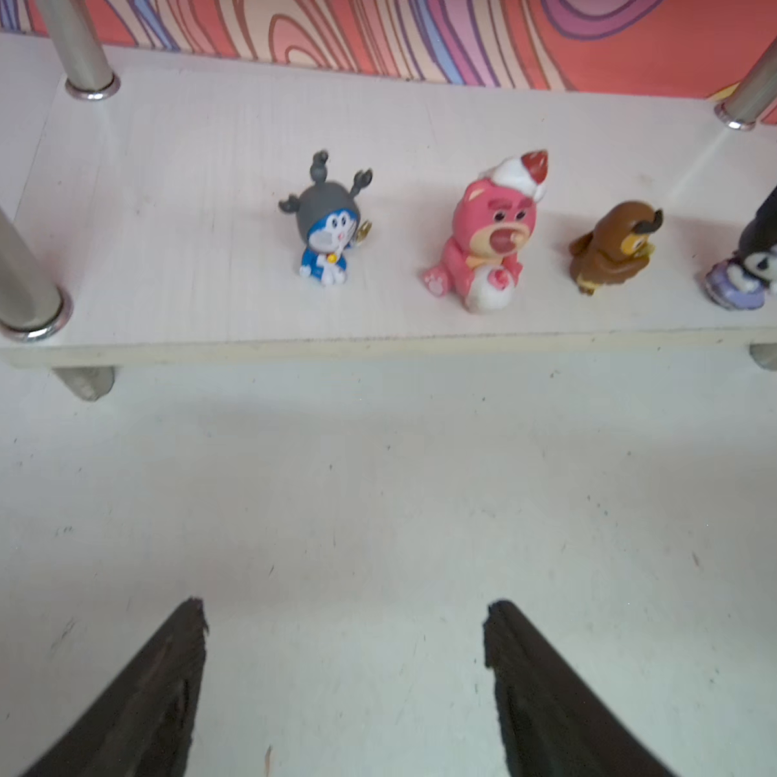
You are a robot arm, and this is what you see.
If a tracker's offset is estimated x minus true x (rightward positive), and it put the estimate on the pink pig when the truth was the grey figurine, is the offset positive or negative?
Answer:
positive
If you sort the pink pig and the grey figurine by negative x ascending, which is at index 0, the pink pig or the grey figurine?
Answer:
the pink pig
